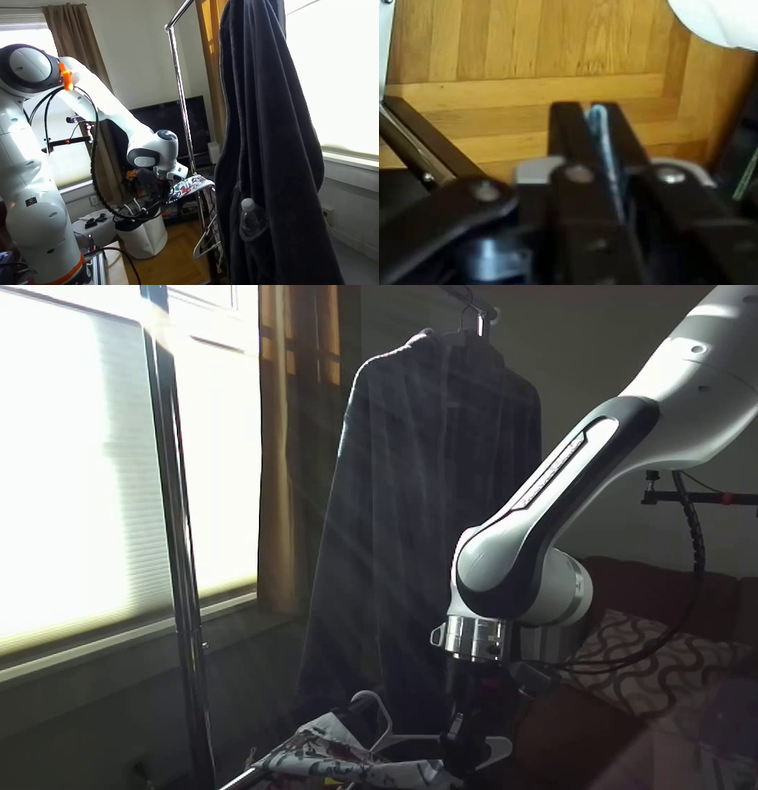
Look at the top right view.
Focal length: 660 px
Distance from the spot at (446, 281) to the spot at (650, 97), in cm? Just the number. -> 122.6
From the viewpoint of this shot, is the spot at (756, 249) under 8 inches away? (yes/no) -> yes
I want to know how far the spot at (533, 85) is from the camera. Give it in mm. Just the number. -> 1163
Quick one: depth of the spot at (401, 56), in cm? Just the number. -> 100.9
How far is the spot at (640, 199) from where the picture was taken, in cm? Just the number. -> 13.3
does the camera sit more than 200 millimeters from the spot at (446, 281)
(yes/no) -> no
